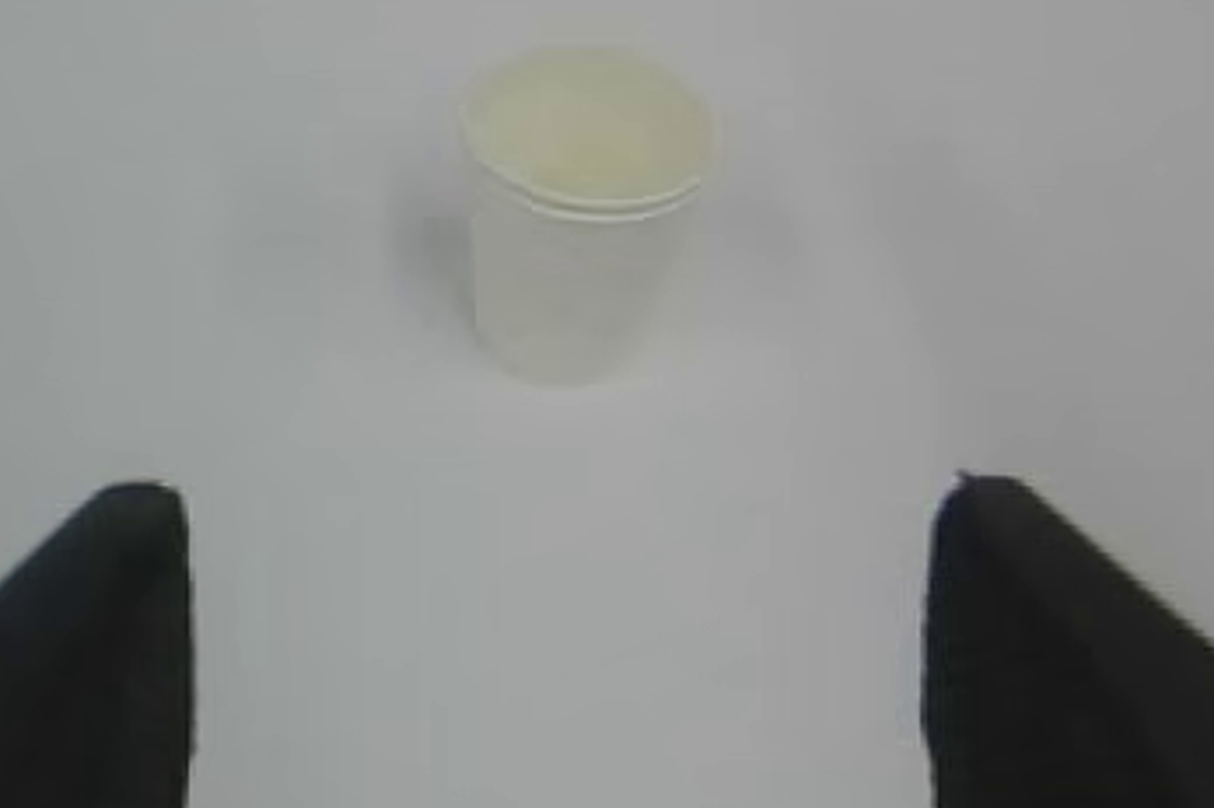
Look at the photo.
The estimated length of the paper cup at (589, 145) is 9.9 cm.
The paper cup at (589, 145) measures 6.2 cm across.
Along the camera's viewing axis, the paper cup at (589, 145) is 51.4 cm out.
